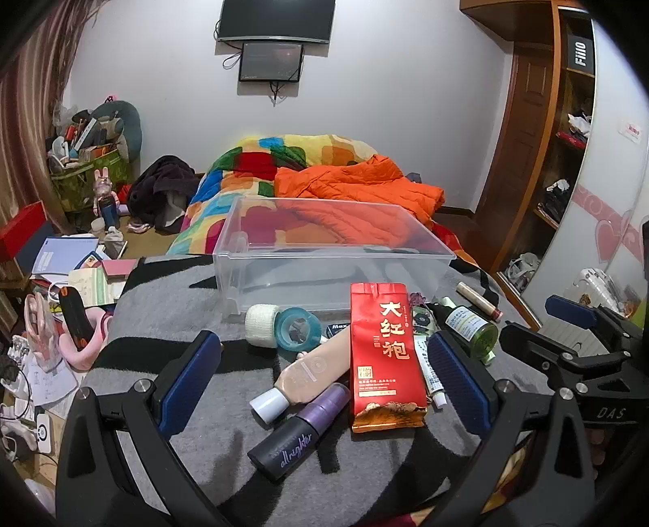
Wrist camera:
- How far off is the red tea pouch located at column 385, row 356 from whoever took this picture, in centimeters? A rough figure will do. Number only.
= 18
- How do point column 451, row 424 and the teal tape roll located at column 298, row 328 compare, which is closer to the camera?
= point column 451, row 424
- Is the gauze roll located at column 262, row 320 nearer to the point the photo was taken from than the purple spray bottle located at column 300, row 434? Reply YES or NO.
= NO
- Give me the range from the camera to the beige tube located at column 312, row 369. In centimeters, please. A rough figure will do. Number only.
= 18
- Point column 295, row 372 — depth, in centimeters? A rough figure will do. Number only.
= 17
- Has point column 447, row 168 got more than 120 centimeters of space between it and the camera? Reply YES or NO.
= YES
